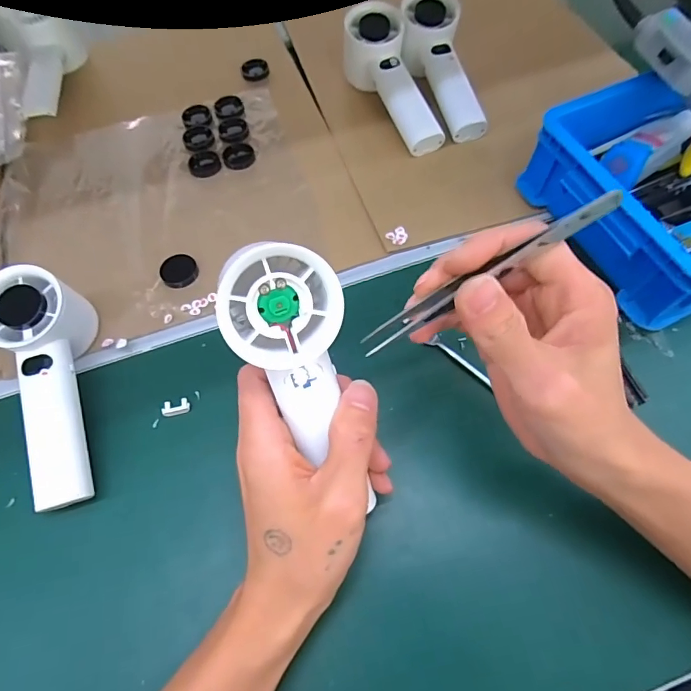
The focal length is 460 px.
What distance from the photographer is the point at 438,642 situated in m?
0.270

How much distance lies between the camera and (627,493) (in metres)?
0.224

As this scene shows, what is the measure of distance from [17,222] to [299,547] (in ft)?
1.234

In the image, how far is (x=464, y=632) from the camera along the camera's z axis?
0.271 m

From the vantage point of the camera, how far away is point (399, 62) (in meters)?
0.426

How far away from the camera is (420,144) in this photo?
0.411 m

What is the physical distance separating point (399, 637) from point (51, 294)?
31.1 centimetres

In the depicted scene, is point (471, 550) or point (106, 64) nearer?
point (471, 550)

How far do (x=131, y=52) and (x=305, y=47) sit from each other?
19.4cm

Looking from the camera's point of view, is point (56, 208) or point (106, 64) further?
point (106, 64)

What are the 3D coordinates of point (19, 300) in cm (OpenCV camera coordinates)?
(-21.7, -3.0, 29.8)

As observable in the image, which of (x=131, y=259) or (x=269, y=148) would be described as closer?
(x=131, y=259)

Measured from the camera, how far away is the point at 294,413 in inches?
9.29

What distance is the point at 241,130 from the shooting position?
446 millimetres

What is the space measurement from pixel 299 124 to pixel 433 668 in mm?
454

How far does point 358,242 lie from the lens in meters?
0.380

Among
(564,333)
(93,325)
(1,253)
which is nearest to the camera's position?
(564,333)

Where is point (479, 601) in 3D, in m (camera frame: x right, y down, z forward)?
(0.080, 0.152, 0.277)

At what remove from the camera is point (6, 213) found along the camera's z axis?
393 mm

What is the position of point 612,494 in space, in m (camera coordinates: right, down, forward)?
(0.130, 0.073, 0.228)

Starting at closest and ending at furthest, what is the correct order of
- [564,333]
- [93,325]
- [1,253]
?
[564,333] < [93,325] < [1,253]

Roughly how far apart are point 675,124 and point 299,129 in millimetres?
321

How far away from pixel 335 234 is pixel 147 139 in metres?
0.227
